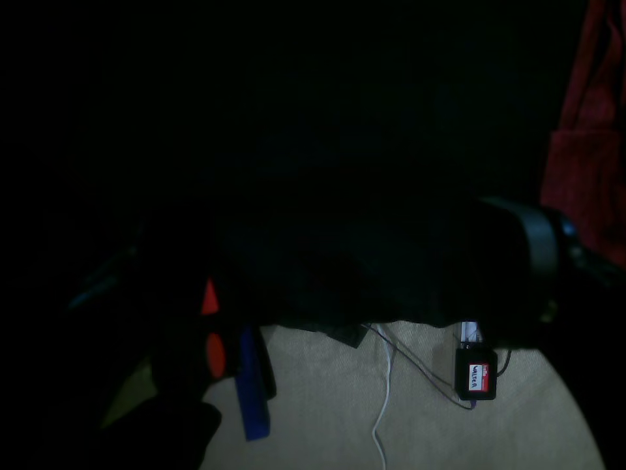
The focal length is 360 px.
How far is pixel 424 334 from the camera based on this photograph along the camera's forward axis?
3.199 ft

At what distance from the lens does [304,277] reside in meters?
0.207

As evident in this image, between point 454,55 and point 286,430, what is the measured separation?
1.091 m

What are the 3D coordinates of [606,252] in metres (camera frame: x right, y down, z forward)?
(0.174, 0.011, 0.193)

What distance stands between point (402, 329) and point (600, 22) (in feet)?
2.939

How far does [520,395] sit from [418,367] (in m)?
0.299

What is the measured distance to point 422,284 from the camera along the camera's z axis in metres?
0.202

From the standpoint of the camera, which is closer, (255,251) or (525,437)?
(255,251)

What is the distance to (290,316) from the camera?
0.687ft

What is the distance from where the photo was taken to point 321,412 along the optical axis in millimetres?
1034

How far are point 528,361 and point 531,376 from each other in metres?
0.045

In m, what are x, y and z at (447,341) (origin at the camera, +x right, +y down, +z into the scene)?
(0.379, 0.301, 0.966)

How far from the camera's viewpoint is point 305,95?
0.198 metres

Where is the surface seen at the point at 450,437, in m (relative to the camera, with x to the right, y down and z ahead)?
(0.407, 0.601, 1.005)

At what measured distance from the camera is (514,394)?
95.3cm

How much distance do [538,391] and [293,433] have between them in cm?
71.7

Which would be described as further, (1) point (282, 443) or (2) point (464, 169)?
(1) point (282, 443)

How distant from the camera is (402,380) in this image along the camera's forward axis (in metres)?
1.000

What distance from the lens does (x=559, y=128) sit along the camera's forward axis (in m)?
0.189

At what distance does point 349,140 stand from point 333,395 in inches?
38.60
